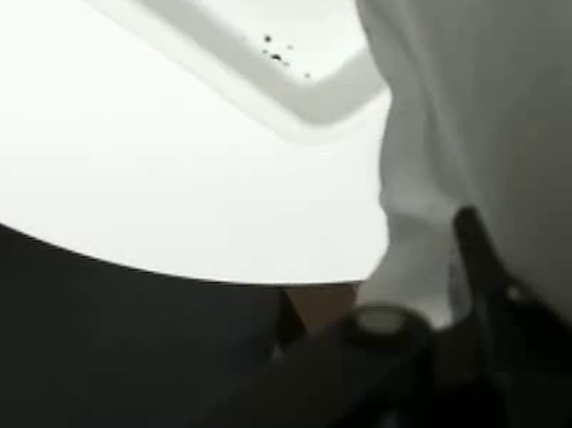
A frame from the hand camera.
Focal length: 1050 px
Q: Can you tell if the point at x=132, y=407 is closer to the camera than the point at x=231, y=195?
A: no
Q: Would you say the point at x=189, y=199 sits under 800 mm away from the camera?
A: yes
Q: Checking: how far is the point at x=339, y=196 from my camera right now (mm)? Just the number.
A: 600
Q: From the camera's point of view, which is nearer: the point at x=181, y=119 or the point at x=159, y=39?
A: point at x=159, y=39
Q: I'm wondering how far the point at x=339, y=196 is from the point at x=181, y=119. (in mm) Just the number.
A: 140
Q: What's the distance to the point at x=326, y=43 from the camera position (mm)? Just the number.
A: 480
